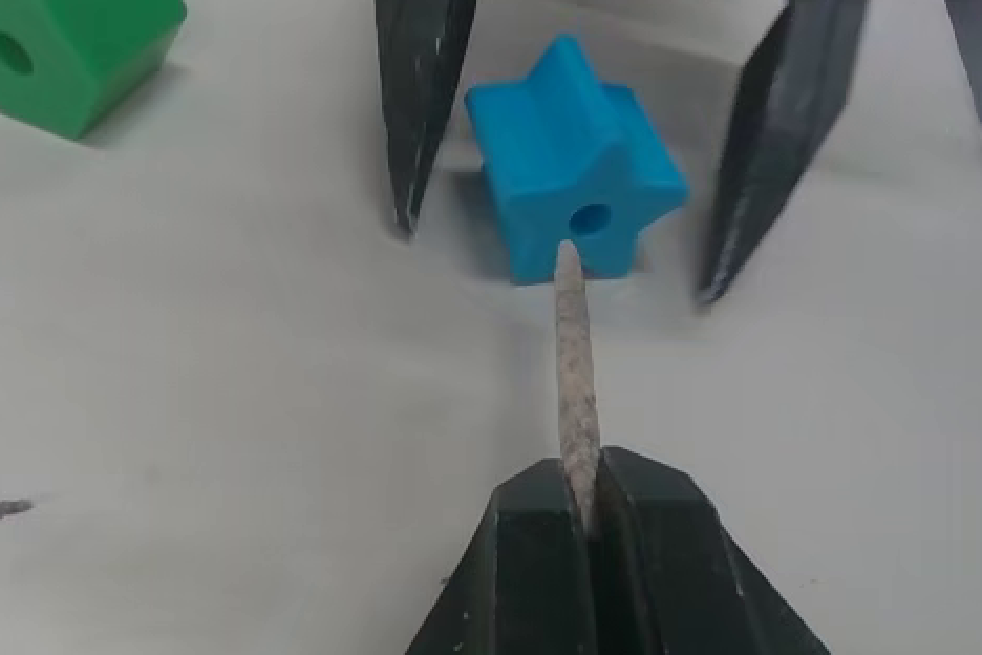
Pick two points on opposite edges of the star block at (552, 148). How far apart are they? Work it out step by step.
Real size ≈ 4.0 cm
Opposite edges: (512, 80), (626, 274)
Size in pixels = sqrt((626 - 512)^2 + (274 - 80)^2) = 225 px
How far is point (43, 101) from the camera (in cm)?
14.5
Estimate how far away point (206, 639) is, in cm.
10.8
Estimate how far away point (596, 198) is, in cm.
13.4
